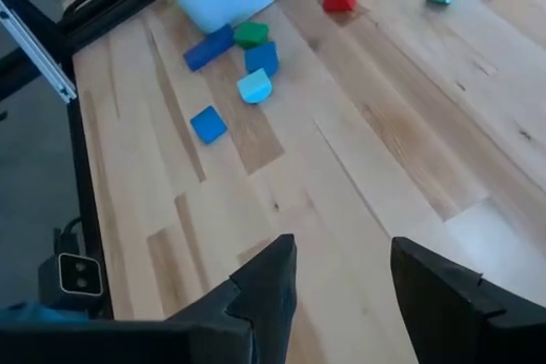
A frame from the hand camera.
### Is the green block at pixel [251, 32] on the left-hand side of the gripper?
Yes.

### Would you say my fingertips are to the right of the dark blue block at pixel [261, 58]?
Yes.

